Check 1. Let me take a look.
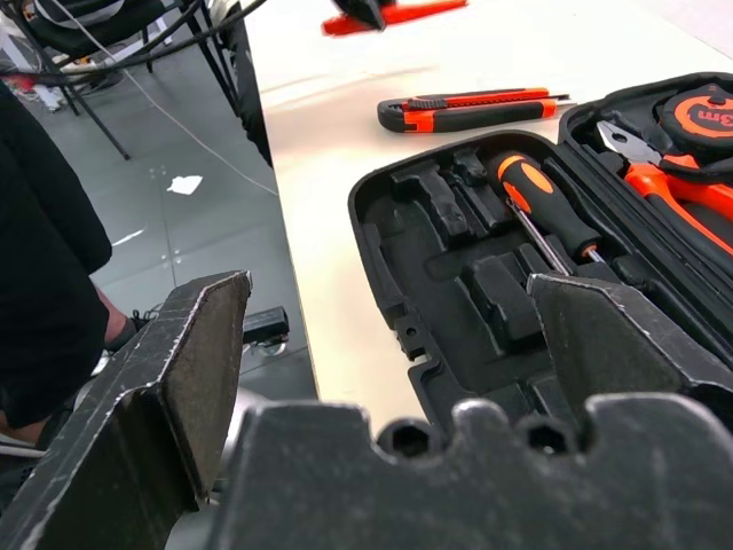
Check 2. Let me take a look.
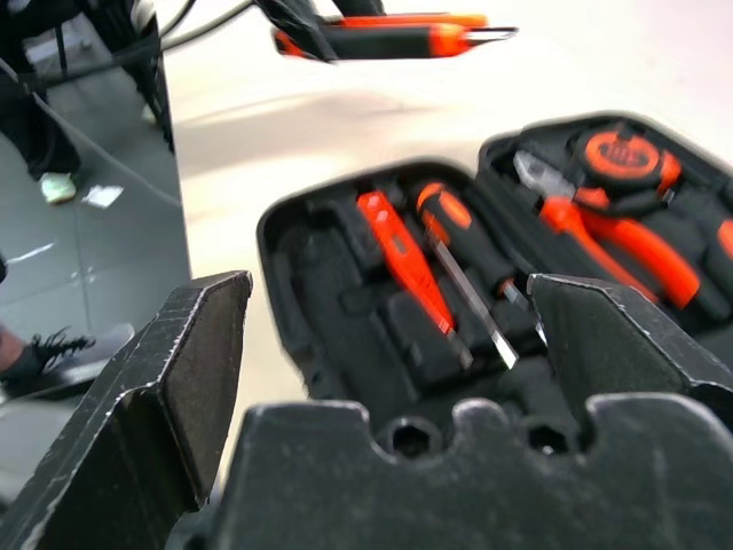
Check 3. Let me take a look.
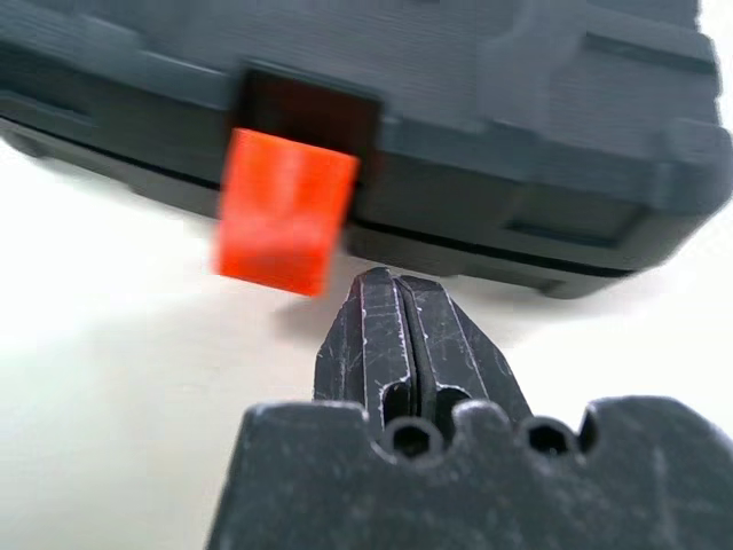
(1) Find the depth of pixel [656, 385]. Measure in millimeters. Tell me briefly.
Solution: Estimated at 141 mm.
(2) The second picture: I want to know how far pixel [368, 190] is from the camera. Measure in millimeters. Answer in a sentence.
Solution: I'd say 284 mm.
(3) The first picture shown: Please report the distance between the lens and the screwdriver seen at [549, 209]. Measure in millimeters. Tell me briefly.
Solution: Around 258 mm.
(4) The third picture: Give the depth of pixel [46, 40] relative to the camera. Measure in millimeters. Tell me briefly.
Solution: 93 mm, roughly.
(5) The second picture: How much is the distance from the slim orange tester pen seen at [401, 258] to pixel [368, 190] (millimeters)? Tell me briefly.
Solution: Roughly 60 mm.
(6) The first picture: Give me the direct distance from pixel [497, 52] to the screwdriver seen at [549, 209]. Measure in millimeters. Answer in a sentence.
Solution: The distance is about 223 mm.
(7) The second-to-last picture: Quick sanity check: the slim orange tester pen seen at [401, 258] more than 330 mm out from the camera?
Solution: nope
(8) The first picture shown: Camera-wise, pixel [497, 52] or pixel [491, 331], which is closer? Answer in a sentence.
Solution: It looks like pixel [491, 331] is nearer.
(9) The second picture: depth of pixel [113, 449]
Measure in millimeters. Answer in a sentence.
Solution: It's roughly 54 mm from the lens.
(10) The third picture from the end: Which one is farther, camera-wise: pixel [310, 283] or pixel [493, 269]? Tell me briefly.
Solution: Farther: pixel [310, 283]
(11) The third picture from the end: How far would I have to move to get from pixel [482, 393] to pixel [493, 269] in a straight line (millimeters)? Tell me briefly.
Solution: Best guess: 65 mm.
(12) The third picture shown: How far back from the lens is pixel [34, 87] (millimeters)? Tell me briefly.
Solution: Around 102 mm.
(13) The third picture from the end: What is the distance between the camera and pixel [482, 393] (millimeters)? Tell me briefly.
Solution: Roughly 212 mm from the viewpoint.
